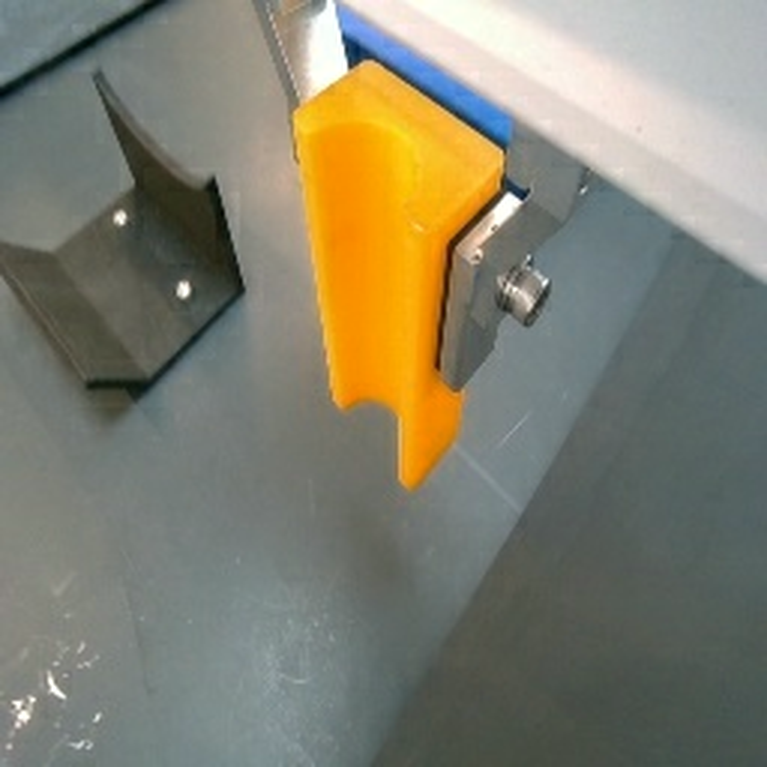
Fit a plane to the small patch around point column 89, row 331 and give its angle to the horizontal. 50°.
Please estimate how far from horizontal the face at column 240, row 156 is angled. 0°.
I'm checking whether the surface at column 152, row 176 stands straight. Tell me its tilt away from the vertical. 2°.
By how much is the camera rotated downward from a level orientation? 59°.
